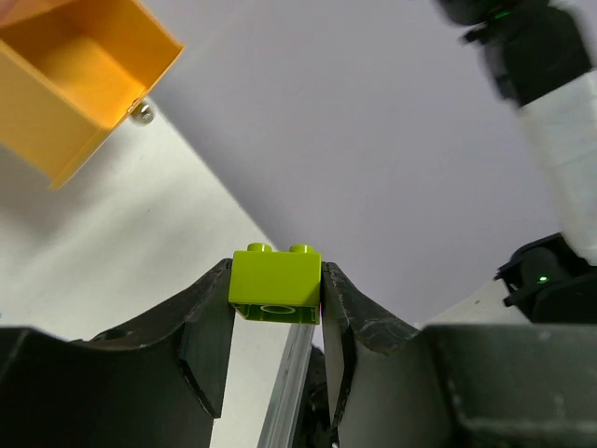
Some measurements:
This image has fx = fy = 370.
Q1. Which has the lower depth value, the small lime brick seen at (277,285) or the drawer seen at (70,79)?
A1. small lime brick

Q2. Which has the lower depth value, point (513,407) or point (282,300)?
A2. point (513,407)

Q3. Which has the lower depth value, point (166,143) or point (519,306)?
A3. point (519,306)

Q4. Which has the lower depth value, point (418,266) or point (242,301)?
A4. point (242,301)

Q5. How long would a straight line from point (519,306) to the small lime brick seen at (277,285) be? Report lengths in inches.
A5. 13.9

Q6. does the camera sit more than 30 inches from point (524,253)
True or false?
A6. False.

